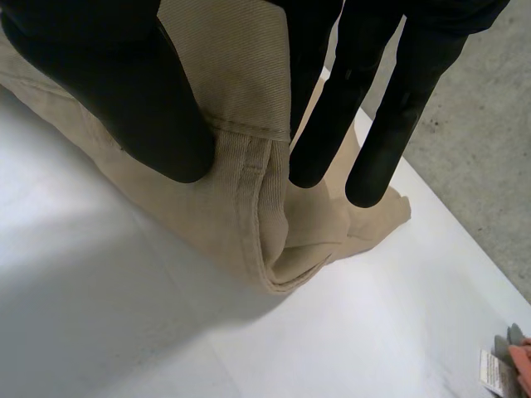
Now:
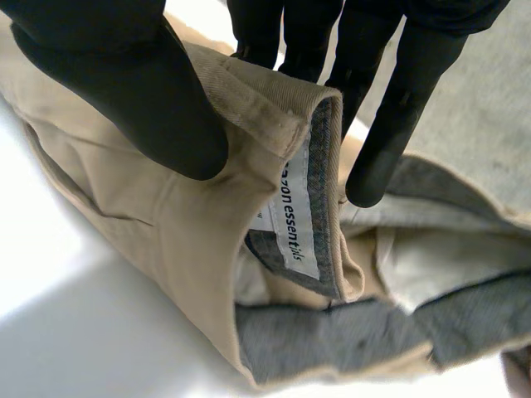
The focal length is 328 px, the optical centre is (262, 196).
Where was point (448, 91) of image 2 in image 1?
[490, 112]
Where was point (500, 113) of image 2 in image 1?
out of view
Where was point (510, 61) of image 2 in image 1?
out of view
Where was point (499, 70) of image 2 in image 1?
out of view
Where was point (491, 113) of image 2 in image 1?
out of view
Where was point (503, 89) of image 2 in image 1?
out of view
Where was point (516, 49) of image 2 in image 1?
out of view
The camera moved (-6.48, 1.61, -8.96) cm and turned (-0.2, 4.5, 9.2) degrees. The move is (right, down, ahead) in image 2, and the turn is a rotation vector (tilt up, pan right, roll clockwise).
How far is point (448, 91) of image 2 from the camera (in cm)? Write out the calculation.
Match in image 1: (490, 112)
Lens distortion: small
Without the rotation = (490, 112) rotated by (0.2, -4.5, -9.2) degrees = (439, 83)
Parallax in x = 439 - 448 = -9 px, too small to triangulate
Depth by eye ≈ 62.3 cm
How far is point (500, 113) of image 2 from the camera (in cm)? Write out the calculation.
Match in image 1: out of view, so can't triangulate
Depth by eye ≈ 59.3 cm
